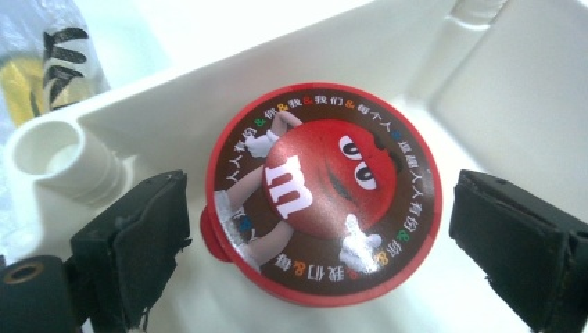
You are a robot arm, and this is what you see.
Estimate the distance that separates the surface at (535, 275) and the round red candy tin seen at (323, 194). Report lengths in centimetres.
5
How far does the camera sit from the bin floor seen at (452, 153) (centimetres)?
17
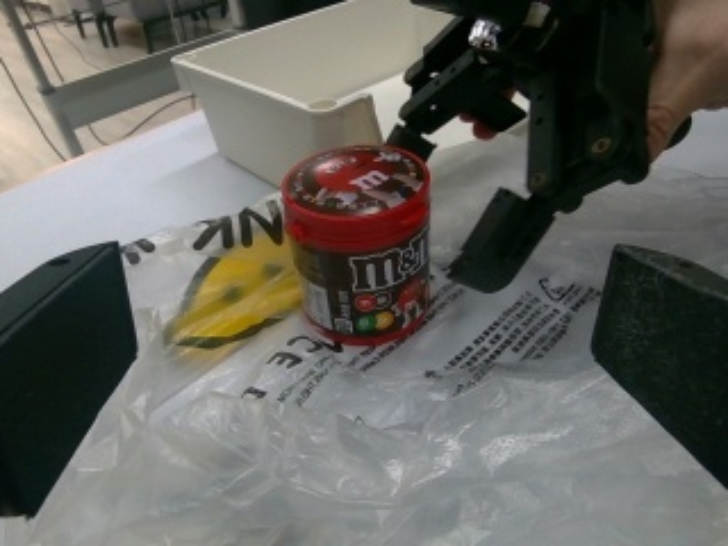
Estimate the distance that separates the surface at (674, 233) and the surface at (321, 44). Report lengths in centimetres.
34
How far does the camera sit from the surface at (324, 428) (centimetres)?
16
